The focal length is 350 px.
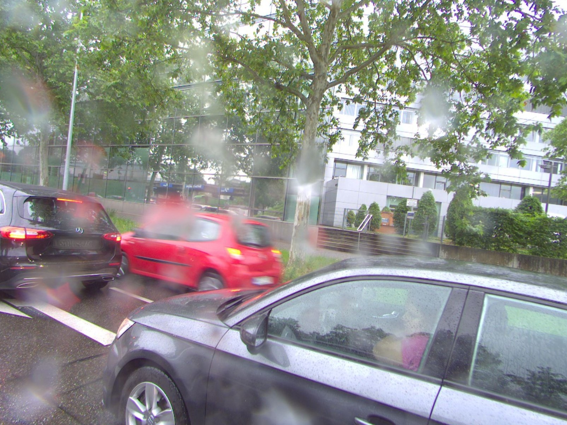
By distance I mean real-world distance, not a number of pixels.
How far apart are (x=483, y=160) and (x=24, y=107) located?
1872cm

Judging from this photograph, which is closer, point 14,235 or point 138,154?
point 14,235

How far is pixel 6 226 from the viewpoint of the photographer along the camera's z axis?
4.33m

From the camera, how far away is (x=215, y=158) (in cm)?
3374

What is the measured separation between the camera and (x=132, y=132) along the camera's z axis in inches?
691

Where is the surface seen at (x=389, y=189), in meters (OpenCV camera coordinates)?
(11.54, -2.37, 38.24)

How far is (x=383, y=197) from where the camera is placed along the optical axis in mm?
38136

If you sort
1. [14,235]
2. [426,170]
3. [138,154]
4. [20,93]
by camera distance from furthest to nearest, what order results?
[426,170] → [138,154] → [20,93] → [14,235]

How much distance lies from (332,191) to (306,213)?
30793mm

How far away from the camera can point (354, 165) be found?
45.6m

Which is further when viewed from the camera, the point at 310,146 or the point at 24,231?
the point at 310,146

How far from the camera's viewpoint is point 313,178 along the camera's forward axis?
977 centimetres

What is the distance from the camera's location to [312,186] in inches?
393

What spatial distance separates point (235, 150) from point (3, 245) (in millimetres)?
24751

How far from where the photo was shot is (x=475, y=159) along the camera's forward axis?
864 cm

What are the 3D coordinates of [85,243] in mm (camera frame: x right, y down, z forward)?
(-2800, 421, 4894)

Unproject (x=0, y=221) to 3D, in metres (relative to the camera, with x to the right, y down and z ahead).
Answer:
(-3.50, 0.11, 4.28)

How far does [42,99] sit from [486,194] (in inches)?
769

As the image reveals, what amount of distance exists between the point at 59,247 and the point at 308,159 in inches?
263

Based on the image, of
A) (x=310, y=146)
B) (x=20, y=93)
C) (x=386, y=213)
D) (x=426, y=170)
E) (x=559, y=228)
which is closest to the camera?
(x=310, y=146)

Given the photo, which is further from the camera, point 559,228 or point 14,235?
point 559,228

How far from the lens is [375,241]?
61.3 feet

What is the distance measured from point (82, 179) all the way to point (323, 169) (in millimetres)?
42029
